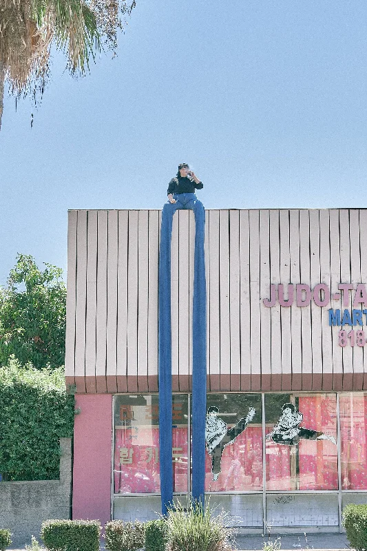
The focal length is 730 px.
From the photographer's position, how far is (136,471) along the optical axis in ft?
49.6

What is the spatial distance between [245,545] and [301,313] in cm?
469

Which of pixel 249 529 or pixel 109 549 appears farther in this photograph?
pixel 249 529

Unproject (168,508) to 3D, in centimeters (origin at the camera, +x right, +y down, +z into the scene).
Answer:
(-29, 445, 1402)

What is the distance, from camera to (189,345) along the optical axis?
49.2 ft

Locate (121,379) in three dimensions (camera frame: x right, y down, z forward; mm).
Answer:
(-1266, 2116, 14984)

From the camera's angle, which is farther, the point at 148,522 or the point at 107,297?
the point at 107,297

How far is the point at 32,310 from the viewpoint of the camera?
26.7 m

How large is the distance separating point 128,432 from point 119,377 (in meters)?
1.25

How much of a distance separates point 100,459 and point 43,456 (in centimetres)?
115

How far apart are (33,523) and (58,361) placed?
459 inches

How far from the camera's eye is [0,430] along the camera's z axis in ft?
48.8

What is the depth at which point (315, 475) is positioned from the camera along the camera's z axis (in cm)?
1529

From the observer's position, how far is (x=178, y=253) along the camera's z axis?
15.3 meters

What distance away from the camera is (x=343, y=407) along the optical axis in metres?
15.5

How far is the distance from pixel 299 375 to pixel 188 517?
4.40 meters

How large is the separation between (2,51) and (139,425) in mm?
7797

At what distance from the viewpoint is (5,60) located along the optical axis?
13336 mm

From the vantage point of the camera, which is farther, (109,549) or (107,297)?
(107,297)

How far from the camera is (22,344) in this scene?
26.1 m

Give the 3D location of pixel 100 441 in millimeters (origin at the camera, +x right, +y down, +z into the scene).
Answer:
(-1707, 3393, 15031)
